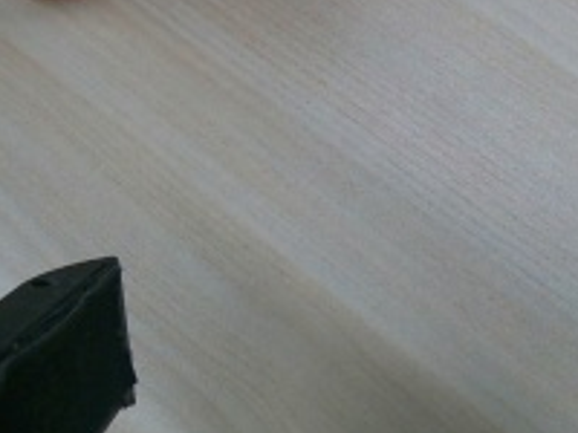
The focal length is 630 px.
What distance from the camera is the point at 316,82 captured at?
6.24 inches

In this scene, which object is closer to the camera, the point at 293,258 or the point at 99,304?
the point at 99,304

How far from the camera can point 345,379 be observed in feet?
0.449

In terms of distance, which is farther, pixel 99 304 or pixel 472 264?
pixel 472 264

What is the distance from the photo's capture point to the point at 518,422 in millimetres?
129

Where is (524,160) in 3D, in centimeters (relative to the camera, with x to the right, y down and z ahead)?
(5.7, -1.4, 14.5)

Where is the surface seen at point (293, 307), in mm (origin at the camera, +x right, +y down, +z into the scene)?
(1, 21, 143)

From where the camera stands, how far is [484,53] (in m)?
0.155

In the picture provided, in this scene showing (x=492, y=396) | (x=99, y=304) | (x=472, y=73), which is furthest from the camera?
(x=472, y=73)

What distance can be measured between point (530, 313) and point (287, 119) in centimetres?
7.4

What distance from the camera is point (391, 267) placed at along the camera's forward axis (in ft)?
0.467

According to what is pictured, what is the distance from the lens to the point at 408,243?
0.143 metres

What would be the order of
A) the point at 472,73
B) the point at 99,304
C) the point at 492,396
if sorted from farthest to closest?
the point at 472,73
the point at 492,396
the point at 99,304

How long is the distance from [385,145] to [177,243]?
55 mm

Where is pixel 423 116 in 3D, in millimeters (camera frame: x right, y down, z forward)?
(33, -24, 152)

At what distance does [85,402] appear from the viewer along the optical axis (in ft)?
0.275

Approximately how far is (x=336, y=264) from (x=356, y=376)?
2.6cm

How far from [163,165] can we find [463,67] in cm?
7.8

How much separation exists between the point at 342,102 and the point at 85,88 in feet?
0.213

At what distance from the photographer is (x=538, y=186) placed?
14.3 cm

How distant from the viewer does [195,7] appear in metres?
0.170

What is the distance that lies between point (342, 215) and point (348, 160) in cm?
1.4
